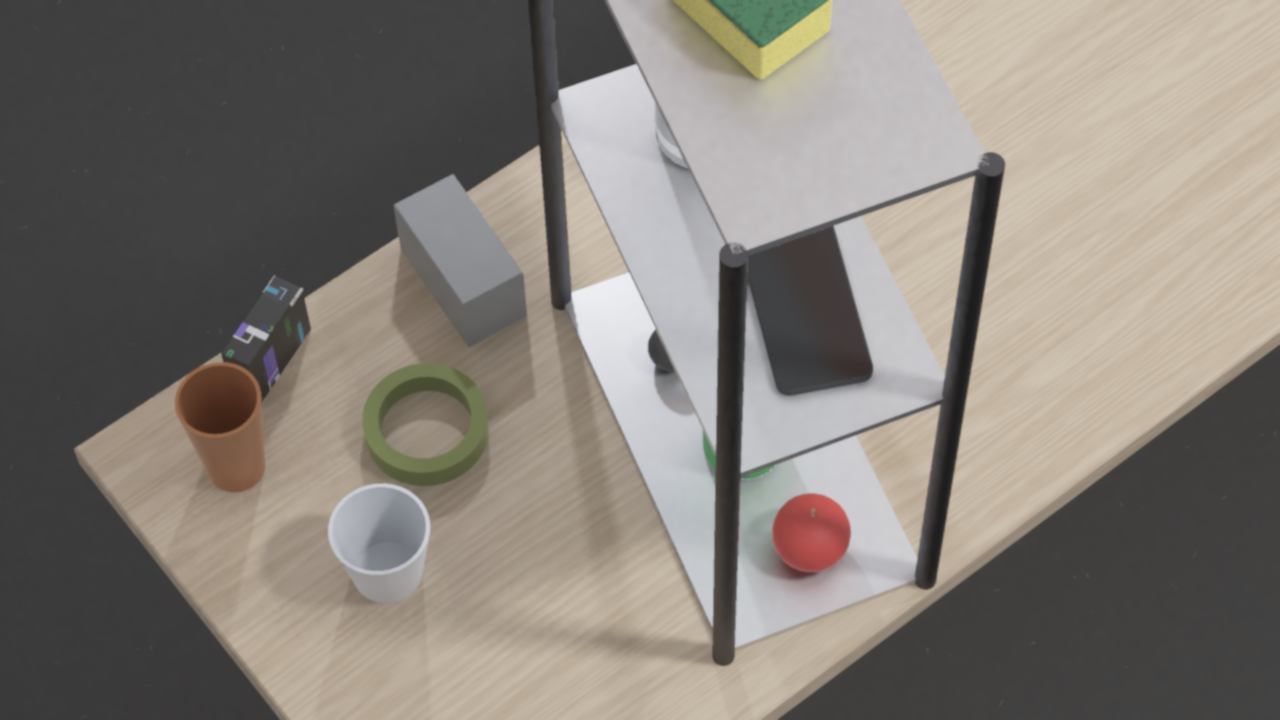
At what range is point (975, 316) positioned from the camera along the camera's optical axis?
2.021 m

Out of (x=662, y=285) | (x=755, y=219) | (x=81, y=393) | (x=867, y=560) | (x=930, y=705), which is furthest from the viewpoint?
(x=81, y=393)

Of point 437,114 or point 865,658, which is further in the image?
point 437,114

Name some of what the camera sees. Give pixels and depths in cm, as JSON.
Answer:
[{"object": "cup", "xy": [381, 540], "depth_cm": 240.9}, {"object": "phone", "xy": [809, 315], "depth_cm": 215.5}]

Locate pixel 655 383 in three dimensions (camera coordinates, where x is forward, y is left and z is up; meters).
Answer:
(2.477, -0.013, -0.019)

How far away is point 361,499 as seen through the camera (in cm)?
236.1

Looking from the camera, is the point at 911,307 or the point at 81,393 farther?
the point at 81,393

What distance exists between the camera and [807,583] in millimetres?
2384

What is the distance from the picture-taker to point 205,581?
2401 mm

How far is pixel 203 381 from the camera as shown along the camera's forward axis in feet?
7.811

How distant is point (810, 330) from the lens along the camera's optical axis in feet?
7.049

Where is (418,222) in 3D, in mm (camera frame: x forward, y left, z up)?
(2484, 184, 114)

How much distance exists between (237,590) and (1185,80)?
0.938 meters

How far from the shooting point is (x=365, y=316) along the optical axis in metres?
2.522

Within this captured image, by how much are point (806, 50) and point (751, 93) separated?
4.9 centimetres

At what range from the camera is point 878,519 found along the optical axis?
94.96 inches

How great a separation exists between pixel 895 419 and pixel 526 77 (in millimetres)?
1355

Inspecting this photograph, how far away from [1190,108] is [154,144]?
4.147 ft
